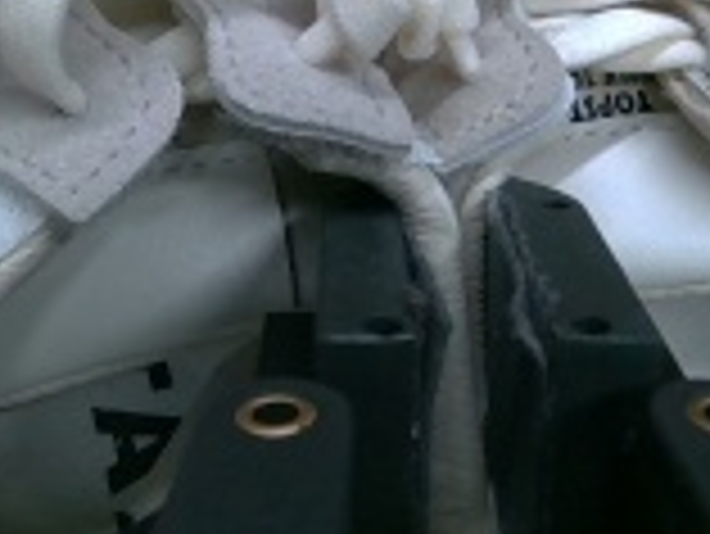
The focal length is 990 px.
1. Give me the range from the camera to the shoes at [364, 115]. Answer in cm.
9.6 centimeters
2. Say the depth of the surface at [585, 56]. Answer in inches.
4.6 inches
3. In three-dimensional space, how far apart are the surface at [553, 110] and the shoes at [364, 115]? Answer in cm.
2.3 centimeters
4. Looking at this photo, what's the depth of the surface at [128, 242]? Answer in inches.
3.9 inches
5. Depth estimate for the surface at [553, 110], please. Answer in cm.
10.5 centimeters
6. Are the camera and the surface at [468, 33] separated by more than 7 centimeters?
Yes
